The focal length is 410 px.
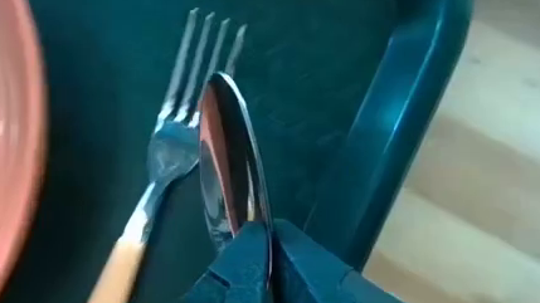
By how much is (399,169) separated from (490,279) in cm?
6.0

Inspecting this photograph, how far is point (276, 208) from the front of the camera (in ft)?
0.535

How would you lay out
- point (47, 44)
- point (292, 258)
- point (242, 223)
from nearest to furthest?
point (292, 258), point (242, 223), point (47, 44)

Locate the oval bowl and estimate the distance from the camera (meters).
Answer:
(225, 160), 0.125 meters

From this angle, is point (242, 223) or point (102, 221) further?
point (102, 221)

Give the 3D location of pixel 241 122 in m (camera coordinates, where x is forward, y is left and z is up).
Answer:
(0.119, 0.009, 0.008)

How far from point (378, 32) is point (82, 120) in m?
0.127

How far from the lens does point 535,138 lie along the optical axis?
165 mm

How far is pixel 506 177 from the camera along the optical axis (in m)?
0.164

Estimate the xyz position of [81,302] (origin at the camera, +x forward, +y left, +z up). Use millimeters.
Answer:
(162, 80, -64)

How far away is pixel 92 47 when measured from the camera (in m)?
0.172

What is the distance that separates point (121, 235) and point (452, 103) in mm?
142

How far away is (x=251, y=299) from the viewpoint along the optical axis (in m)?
0.064

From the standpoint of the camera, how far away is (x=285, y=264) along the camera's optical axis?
8.2 cm

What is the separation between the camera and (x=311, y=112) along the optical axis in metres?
0.166

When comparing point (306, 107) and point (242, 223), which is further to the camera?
point (306, 107)

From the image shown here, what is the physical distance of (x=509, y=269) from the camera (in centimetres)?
16.2

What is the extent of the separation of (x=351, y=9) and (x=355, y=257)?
9.7 centimetres
